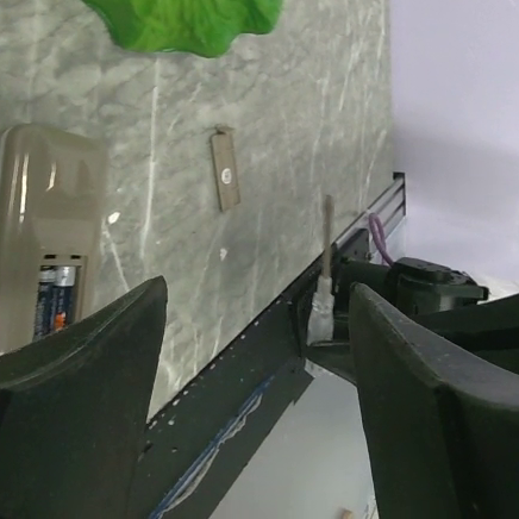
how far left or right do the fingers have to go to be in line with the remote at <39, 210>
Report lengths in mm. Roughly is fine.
left by 94 millimetres

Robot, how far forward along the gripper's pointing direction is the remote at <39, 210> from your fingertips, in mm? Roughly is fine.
about 50 millimetres

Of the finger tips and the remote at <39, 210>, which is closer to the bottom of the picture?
the finger tips

